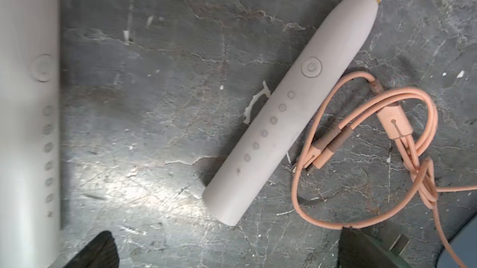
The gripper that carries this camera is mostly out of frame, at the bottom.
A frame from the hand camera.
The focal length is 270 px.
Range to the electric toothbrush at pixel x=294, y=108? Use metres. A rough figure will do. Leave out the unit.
0.14
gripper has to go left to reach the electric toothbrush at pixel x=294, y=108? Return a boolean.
False
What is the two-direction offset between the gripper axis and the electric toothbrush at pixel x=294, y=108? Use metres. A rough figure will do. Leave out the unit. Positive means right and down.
[0.03, -0.02]
